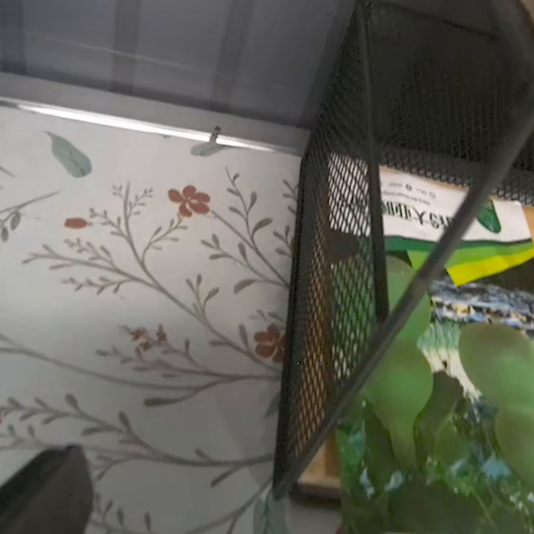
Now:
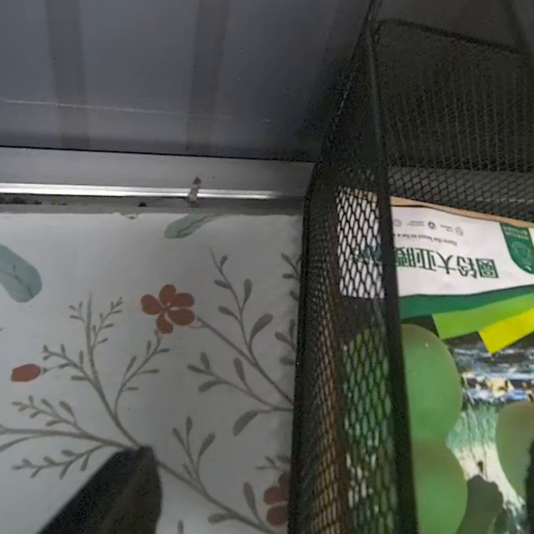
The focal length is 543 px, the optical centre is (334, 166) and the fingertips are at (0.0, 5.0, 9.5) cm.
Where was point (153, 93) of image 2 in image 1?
[190, 52]
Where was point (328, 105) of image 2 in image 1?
[329, 81]
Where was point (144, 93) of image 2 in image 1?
[183, 52]
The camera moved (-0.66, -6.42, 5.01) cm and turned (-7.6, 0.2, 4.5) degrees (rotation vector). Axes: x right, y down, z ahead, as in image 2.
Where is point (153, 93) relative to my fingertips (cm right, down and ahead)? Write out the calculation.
In image 1: (190, 52)
Lens distortion: small
Corrected for the turn = (190, 52) rotated by (7.6, -0.2, -4.5) degrees = (171, -13)
Parallax in y = -13 - 93 = -106 px
Pixels from centre = -13 - 166 = -179 px
Depth = (focal length * move down - pixels from centre * move ahead) / parallax = (543 * (-6.42) - (-179) * 5.01) / (-106) = (-3486.06 - (-896.79)) / (-106) = -2589.27 / (-106) = 24.4 cm
Right of the camera: about -8.1 cm
Down from the camera: about -3.1 cm
Offset = (right, down, depth) - fingertips = (-8.1, -3.1, 24.4) - (0.0, 5.0, 9.5) = (-8.1, -8.1, 14.9) cm
Between the fingers? no
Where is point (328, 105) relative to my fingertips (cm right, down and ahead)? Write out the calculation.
In image 1: (329, 81)
Lens distortion: small
Corrected for the turn = (329, 81) rotated by (7.6, -0.2, -4.5) degrees = (317, 6)
Parallax in y = 6 - 105 = -99 px
Pixels from centre = 6 - 166 = -160 px
Depth = (focal length * move down - pixels from centre * move ahead) / parallax = (543 * (-6.42) - (-160) * 5.01) / (-99) = (-3486.06 - (-801.6)) / (-99) = -2684.46 / (-99) = 27.1 cm
Right of the camera: about -0.3 cm
Down from the camera: about -2.9 cm
Offset = (right, down, depth) - fingertips = (-0.3, -2.9, 27.1) - (0.0, 5.0, 9.5) = (-0.3, -7.9, 17.6) cm
Between the fingers? no
